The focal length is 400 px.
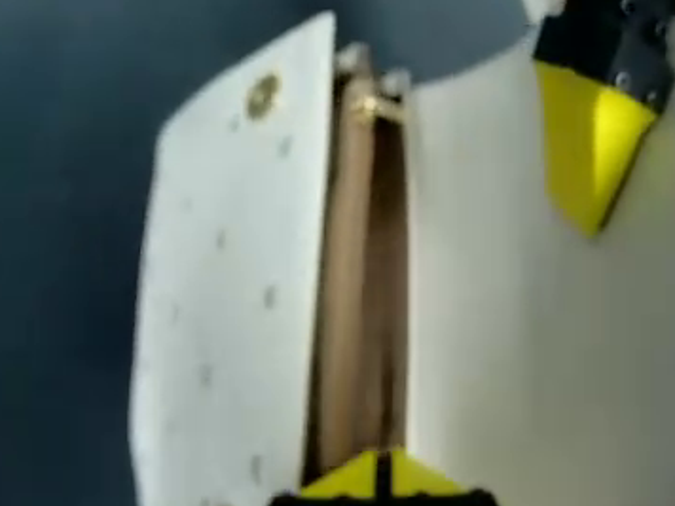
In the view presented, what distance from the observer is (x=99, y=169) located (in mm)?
198

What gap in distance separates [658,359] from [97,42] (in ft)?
1.05

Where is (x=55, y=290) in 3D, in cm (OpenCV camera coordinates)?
(-15.0, 1.5, 17.6)

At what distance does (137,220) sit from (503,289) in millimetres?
185

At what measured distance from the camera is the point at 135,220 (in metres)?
0.20

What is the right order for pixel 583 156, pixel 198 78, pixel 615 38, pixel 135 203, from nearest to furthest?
pixel 615 38
pixel 583 156
pixel 135 203
pixel 198 78

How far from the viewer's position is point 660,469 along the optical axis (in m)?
0.06

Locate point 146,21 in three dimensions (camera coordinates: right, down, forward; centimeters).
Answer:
(-13.5, -16.3, 22.5)

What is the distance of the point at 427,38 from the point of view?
0.33m

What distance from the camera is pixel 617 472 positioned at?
0.245 feet

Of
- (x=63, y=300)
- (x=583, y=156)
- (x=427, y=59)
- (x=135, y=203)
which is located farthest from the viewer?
(x=427, y=59)

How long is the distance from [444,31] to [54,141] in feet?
1.13

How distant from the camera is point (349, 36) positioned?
0.29 metres

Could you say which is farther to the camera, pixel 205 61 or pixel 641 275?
pixel 205 61

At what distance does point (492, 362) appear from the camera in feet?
0.39

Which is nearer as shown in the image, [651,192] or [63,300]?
[651,192]

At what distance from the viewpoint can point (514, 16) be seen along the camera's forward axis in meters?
0.42

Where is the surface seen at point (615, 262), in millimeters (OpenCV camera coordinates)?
(71, 1, 87)

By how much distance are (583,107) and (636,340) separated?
0.194 ft

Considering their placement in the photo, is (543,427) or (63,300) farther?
(63,300)

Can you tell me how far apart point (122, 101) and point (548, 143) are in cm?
22.9

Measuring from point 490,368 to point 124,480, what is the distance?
19.0 cm

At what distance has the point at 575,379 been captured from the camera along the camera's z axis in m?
0.09
